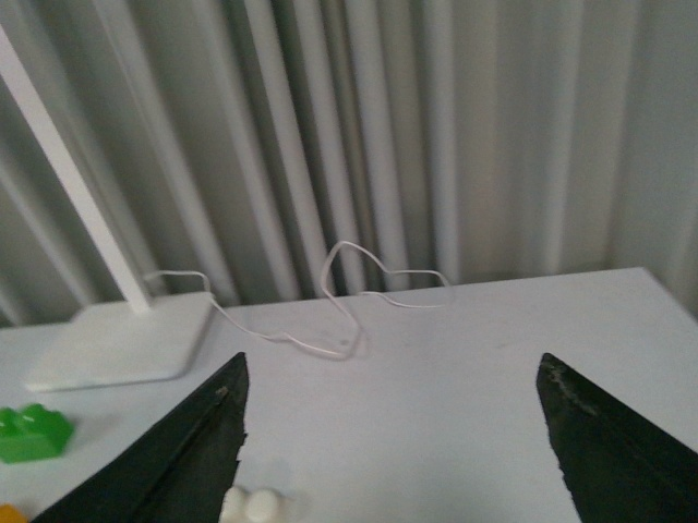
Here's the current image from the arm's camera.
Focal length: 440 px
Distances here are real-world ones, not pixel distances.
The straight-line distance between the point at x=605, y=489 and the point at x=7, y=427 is 53.2 centimeters.
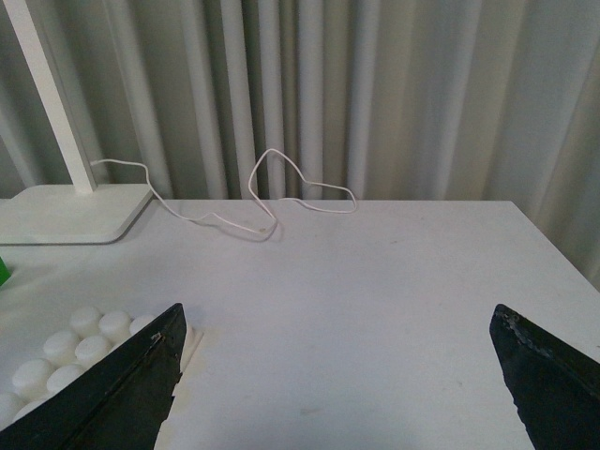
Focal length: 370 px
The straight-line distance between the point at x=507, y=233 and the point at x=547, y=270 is 8.2 centimeters.
